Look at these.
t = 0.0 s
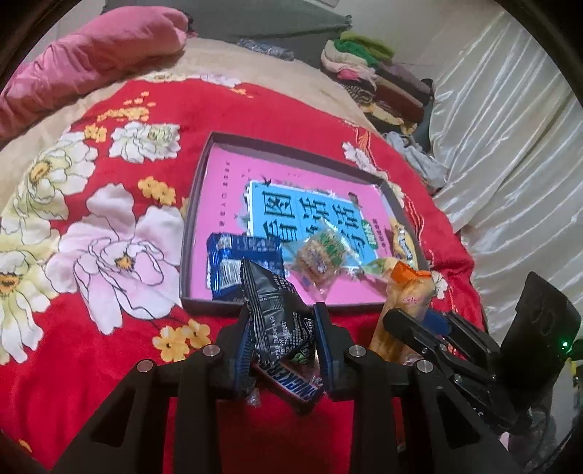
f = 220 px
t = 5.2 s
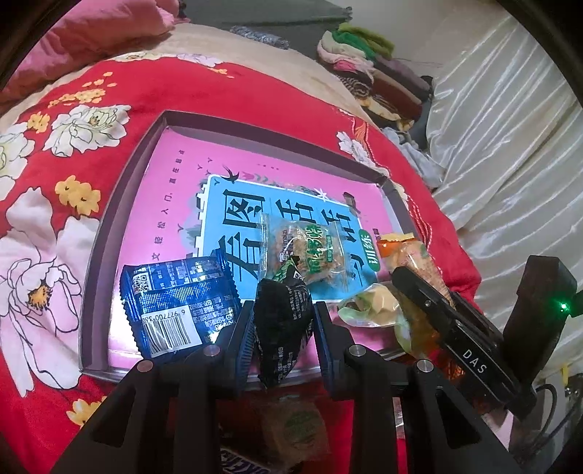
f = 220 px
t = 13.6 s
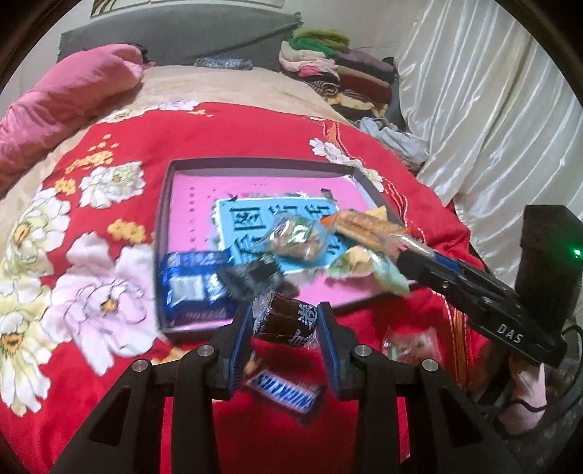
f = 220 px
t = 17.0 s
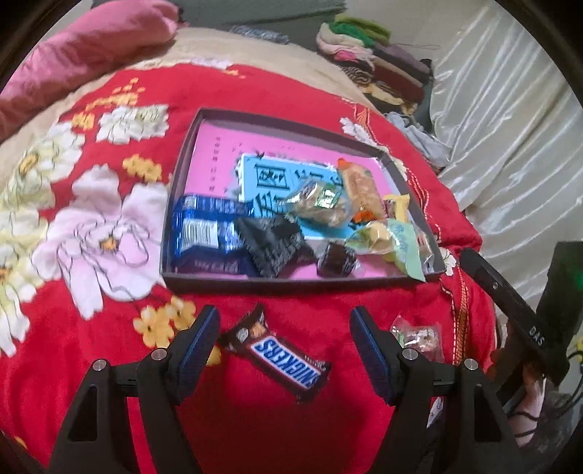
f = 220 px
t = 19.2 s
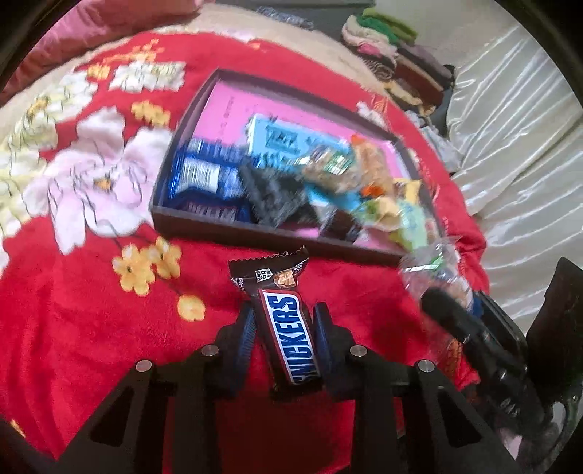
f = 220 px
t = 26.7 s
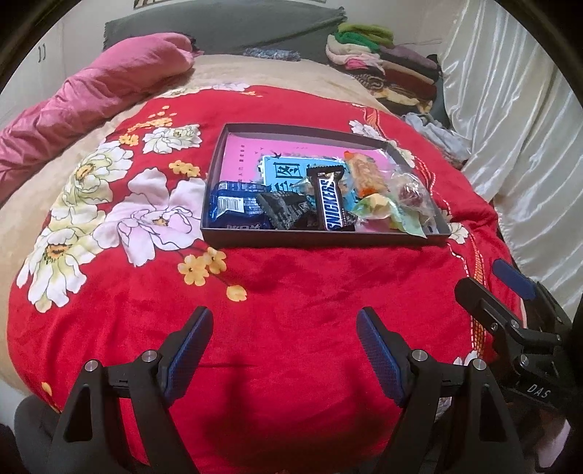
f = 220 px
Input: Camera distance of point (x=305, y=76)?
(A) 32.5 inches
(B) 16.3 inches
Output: (A)
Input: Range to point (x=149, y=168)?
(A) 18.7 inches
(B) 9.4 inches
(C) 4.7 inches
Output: (B)
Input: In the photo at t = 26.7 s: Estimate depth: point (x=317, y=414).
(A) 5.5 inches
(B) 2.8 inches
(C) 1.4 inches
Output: (A)
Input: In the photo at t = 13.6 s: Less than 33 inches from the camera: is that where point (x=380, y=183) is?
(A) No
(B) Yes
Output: (B)
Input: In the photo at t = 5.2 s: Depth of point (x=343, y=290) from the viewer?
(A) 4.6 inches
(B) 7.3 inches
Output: (B)
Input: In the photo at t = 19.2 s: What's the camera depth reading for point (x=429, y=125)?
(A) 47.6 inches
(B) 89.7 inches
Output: (A)
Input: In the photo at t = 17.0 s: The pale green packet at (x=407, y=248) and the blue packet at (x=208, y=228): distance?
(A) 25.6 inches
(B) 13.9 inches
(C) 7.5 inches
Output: (C)
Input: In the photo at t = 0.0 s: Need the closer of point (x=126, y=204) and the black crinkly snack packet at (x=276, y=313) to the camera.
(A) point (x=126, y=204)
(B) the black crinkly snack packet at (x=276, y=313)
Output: (B)
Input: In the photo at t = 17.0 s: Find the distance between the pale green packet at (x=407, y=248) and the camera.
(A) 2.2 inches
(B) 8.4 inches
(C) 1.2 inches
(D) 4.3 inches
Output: (B)
